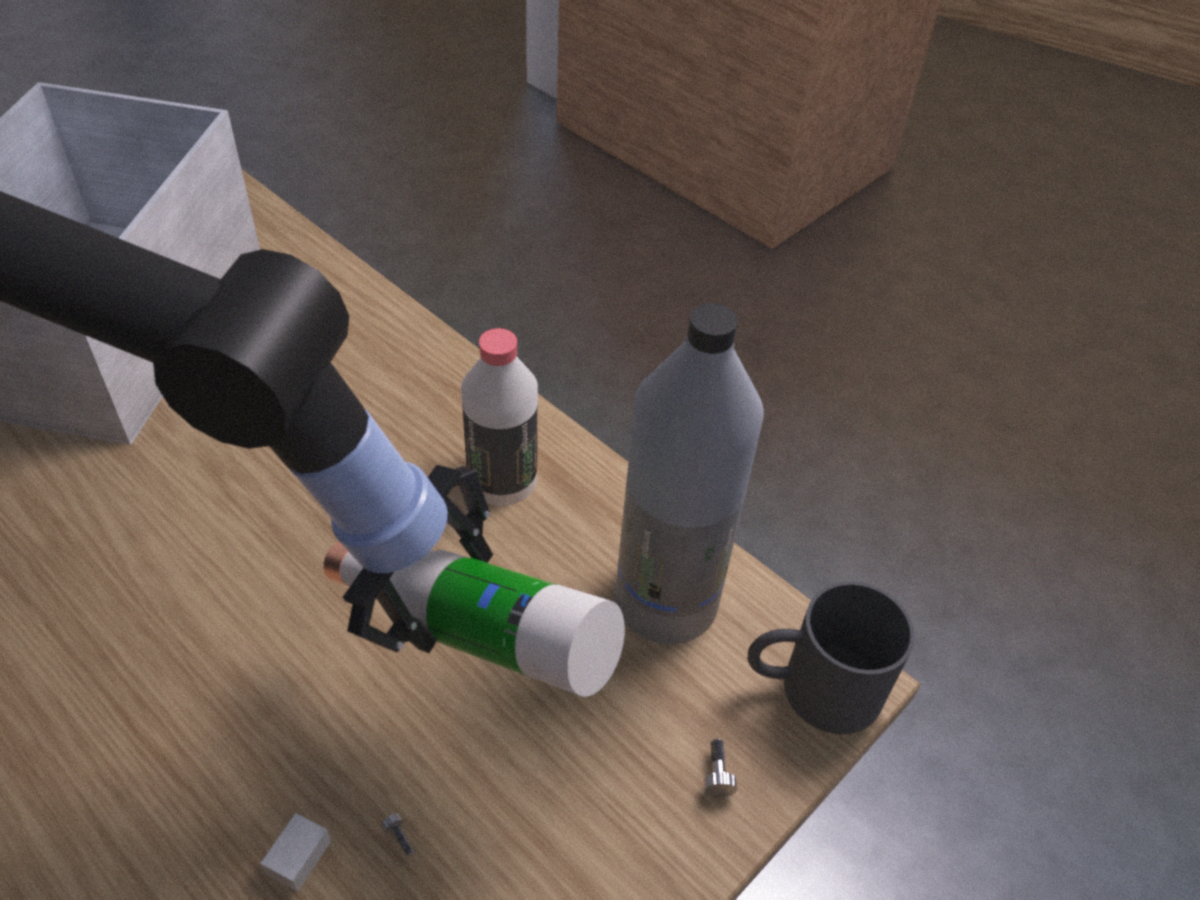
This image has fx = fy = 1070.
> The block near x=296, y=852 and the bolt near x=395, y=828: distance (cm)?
6.7cm
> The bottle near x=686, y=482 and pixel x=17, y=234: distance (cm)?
41.6cm
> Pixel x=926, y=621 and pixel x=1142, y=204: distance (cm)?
143.1cm
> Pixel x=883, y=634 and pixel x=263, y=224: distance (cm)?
81.8cm
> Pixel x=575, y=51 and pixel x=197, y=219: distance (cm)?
166.6cm
